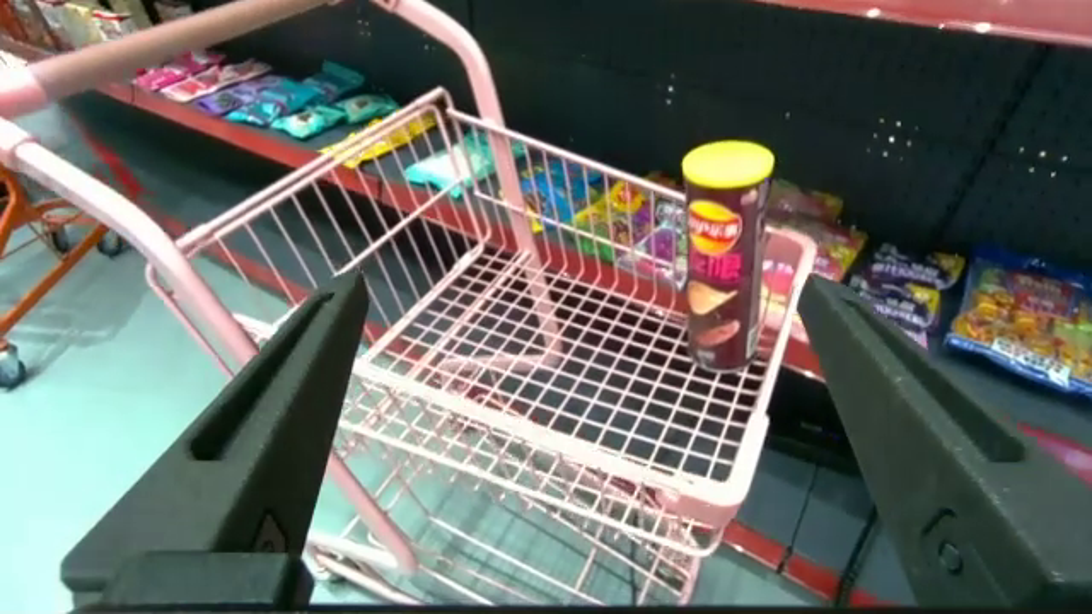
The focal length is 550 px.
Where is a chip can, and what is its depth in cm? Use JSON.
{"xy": [727, 254], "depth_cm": 46.0}
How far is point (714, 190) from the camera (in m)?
0.43
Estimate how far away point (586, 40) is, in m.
0.93
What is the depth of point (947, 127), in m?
0.73
